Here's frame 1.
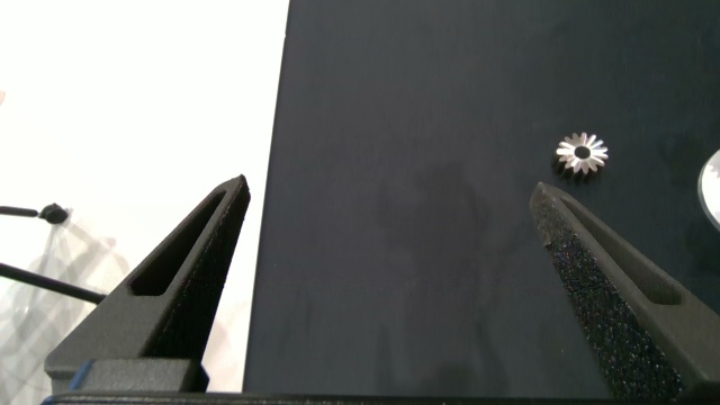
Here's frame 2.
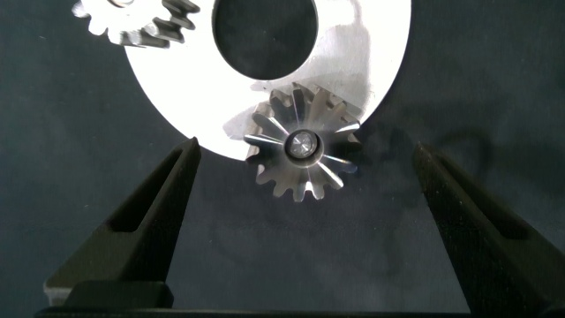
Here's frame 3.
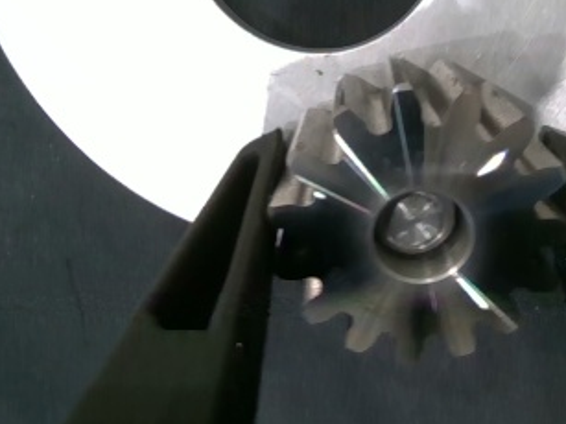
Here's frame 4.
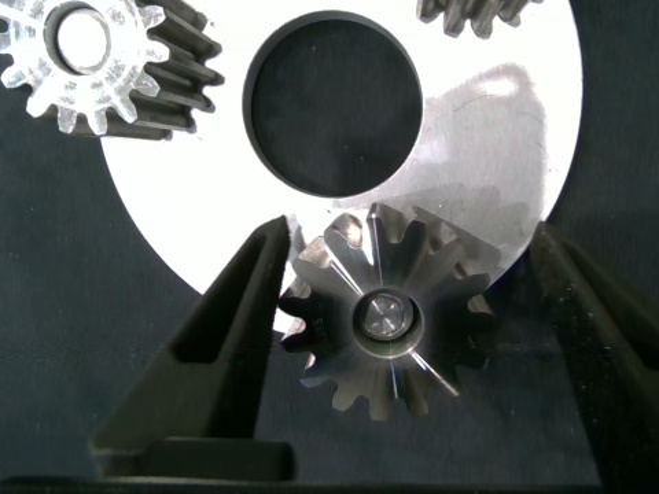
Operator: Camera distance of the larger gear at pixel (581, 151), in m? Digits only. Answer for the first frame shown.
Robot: 0.405
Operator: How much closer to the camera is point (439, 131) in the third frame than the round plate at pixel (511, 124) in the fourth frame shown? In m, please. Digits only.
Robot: 0.028
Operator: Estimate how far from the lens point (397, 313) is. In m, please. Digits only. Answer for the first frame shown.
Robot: 0.419
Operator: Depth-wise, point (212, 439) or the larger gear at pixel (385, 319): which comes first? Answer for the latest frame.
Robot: point (212, 439)
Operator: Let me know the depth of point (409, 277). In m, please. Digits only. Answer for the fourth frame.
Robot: 0.101
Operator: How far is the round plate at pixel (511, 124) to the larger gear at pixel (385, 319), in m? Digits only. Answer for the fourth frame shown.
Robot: 0.065
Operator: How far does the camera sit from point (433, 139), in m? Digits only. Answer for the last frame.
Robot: 0.124
